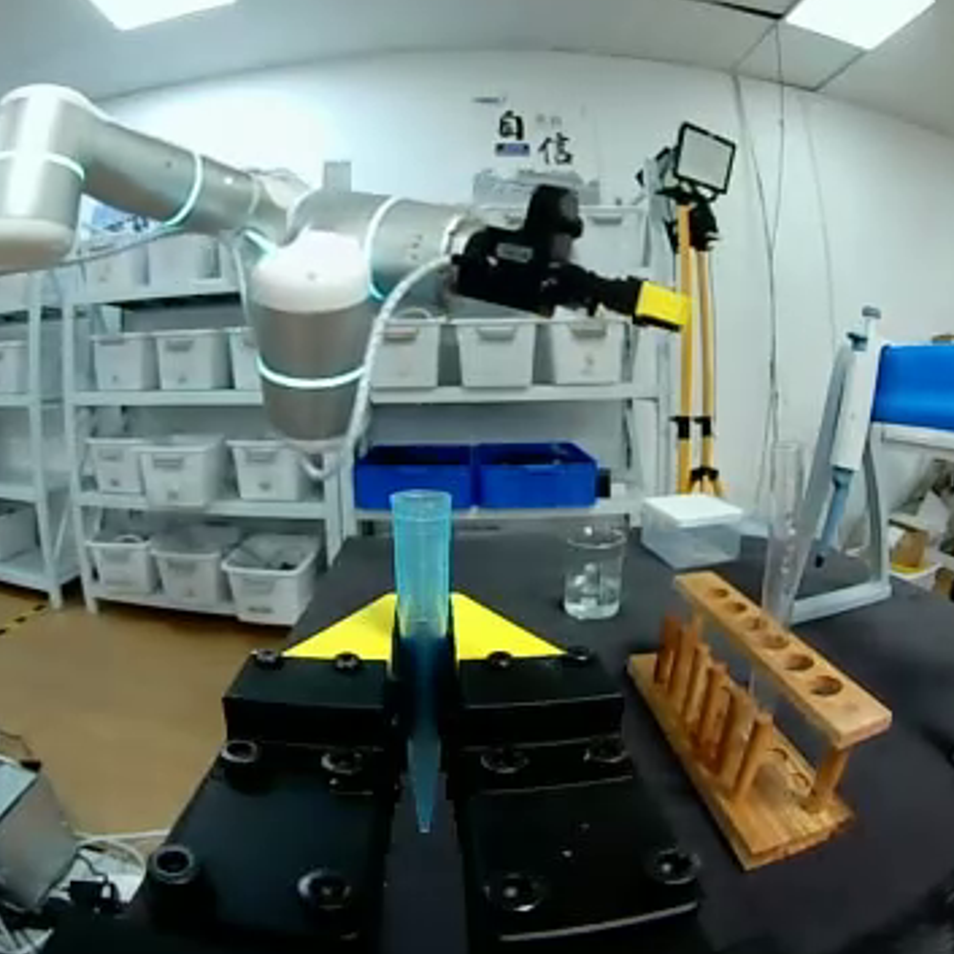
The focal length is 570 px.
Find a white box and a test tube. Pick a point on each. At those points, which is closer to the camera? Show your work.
White box: at (498, 349), depth ≈ 189.1 cm
Test tube: at (425, 585), depth ≈ 12.7 cm
Compare the depths: 12.7 < 189.1
Closer: test tube
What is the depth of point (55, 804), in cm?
68.6
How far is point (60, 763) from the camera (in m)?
1.047
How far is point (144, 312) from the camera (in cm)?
252.0
